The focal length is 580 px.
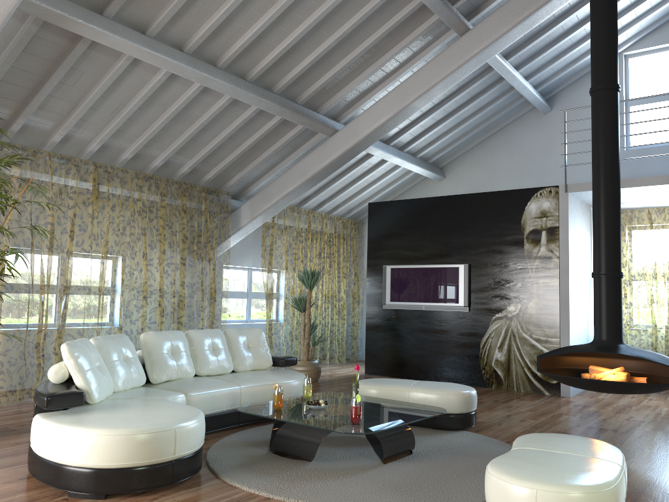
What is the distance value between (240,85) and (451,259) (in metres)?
3.76

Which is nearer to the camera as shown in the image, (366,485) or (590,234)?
(366,485)

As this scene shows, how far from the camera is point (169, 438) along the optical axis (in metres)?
3.28

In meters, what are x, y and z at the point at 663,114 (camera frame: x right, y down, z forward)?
(4.69, -1.94, 8.27)

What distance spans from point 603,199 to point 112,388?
4200 mm

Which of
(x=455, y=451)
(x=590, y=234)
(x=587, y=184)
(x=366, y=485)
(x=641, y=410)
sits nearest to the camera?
(x=366, y=485)

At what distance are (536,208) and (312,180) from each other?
2.92m

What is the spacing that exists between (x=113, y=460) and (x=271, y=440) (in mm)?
1407

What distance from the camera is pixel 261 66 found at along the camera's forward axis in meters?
6.12

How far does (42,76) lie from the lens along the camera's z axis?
5289mm

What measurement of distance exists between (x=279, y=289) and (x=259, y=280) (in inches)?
191

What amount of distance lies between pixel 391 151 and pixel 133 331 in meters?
6.16

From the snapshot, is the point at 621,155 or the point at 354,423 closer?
the point at 354,423

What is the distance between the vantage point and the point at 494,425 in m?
5.25

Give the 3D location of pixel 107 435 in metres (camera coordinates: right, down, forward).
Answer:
(-1.22, 1.00, 3.13)

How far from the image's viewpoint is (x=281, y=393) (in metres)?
4.14

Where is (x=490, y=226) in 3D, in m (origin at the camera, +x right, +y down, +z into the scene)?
(2.09, -0.33, 7.75)

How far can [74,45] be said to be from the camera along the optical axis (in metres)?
5.06

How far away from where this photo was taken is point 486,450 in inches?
169

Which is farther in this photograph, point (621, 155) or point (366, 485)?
point (621, 155)

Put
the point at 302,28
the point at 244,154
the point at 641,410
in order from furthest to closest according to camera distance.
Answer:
the point at 244,154 > the point at 641,410 > the point at 302,28

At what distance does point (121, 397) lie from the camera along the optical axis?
408cm

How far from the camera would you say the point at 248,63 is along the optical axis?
609 cm
